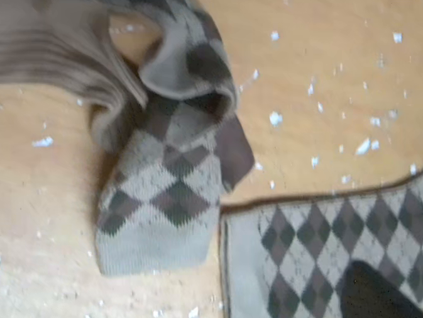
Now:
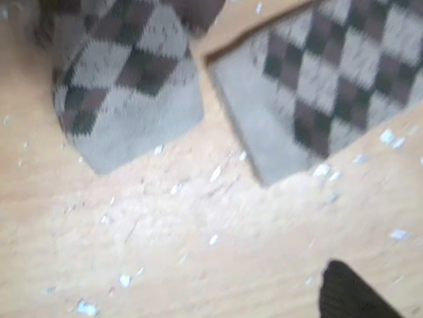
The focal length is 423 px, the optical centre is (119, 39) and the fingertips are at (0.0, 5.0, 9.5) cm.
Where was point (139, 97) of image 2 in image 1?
[164, 221]
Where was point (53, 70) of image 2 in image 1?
[103, 168]
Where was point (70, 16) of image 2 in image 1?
[152, 138]
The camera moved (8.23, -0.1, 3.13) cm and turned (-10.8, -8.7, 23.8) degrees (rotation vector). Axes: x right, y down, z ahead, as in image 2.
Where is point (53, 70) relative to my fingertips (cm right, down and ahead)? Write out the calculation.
Match in image 1: (103, 168)
Lens distortion: small
Without the rotation = (103, 168) rotated by (10.8, 8.7, -23.8) degrees = (201, 70)
Parallax in x = 201 - 53 = 148 px
Pixels from centre = 201 - 119 = 82 px
Depth = (focal length * move right - pixels from centre * move ahead) / parallax = (423 * 8.23 - 82 * 3.13) / 148 = (3481.29 - 256.66) / 148 = 3224.63 / 148 = 21.8 cm
Right of the camera = (x - centre x) * depth / focal length = (53 - 119) * 21.8 / 423 = -3.4 cm
Down from the camera = (y - centre y) * depth / focal length = (70 - 39) * 21.8 / 423 = 1.6 cm
Offset = (right, down, depth) - fingertips = (-3.4, 1.6, 21.8) - (0.0, 5.0, 9.5) = (-3.4, -3.4, 12.3) cm
Between the fingers? no
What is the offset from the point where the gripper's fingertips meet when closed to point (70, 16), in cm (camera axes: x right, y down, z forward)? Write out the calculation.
Match in image 1: (152, 138)
Lens distortion: small
Without the rotation = (152, 138) rotated by (10.8, 8.7, -23.8) degrees = (236, 25)
Parallax in x = 236 - 70 = 166 px
Pixels from centre = 236 - 119 = 117 px
Depth = (focal length * move right - pixels from centre * move ahead) / parallax = (423 * 8.23 - 117 * 3.13) / 166 = (3481.29 - 366.21) / 166 = 3115.08 / 166 = 18.8 cm
Right of the camera = (x - centre x) * depth / focal length = (70 - 119) * 18.8 / 423 = -2.2 cm
Down from the camera = (y - centre y) * depth / focal length = (16 - 39) * 18.8 / 423 = -1.0 cm
Offset = (right, down, depth) - fingertips = (-2.2, -1.0, 18.8) - (0.0, 5.0, 9.5) = (-2.2, -6.0, 9.3) cm
Between the fingers? no
